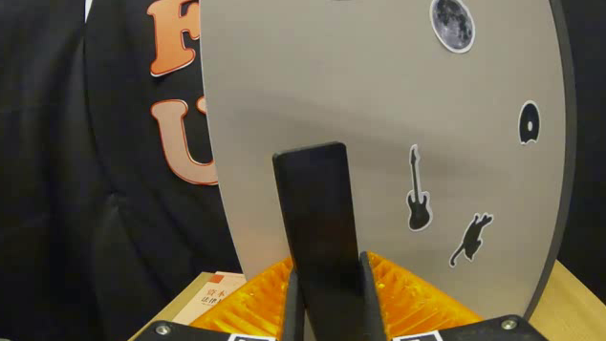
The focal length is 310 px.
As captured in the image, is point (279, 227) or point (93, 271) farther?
point (93, 271)

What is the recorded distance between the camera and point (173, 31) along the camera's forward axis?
30.36 inches

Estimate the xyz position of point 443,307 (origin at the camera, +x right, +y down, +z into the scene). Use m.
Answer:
(0.047, 0.058, 0.093)

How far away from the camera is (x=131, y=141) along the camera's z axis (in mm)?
891

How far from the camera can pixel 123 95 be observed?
0.852 metres

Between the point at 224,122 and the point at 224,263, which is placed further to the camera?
the point at 224,263

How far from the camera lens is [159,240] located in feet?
3.153

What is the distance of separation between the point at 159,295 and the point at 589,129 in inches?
60.88

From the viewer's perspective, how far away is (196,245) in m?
0.959

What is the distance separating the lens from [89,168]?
87.3cm

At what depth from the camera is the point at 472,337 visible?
0.067 m

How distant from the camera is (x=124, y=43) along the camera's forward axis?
2.641 ft

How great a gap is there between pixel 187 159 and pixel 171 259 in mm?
416

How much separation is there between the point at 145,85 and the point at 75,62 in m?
0.330

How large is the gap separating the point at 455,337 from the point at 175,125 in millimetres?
910

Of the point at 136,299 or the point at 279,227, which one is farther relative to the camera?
the point at 136,299

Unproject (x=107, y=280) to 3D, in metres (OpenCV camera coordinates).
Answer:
(-0.679, 0.465, 0.872)
